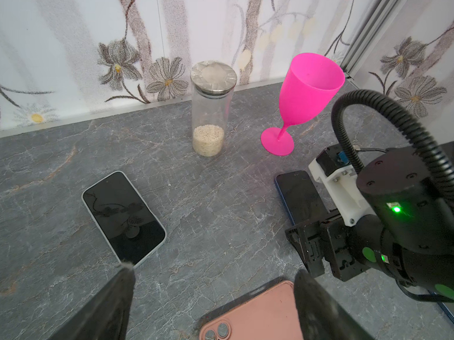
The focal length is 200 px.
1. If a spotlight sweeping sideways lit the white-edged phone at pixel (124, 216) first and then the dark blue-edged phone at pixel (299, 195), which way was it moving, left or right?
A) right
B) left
A
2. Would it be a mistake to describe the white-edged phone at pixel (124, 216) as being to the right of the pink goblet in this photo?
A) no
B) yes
B
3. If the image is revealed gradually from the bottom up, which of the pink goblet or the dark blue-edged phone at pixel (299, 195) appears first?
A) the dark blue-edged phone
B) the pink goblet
A
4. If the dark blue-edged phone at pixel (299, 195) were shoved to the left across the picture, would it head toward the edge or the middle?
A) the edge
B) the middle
B
